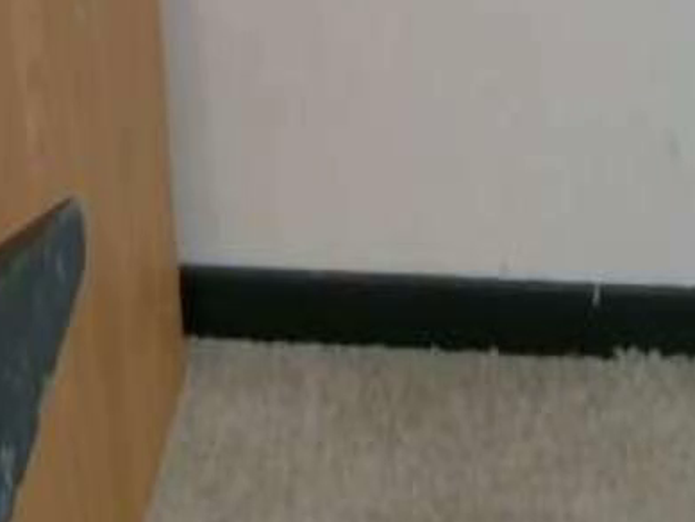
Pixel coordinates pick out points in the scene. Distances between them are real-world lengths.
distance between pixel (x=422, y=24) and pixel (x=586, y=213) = 194 mm.
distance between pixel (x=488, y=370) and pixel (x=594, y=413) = 92 mm.
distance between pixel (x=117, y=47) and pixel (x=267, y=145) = 202 mm.
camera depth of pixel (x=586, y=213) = 744 mm.
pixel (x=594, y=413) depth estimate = 735 mm.
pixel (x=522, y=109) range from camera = 704 mm.
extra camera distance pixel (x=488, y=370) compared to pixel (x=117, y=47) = 227 mm.
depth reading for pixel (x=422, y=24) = 677 mm.
